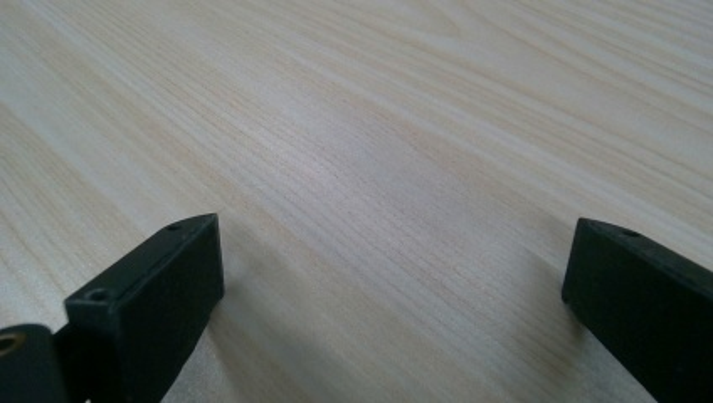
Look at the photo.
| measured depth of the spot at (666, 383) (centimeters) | 6.1 |
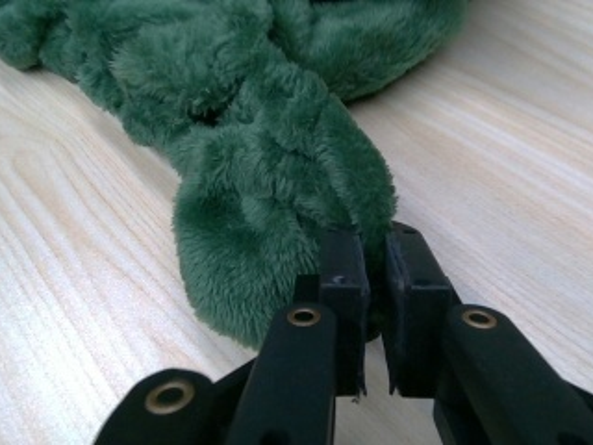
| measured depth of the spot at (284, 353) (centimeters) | 6.1 |
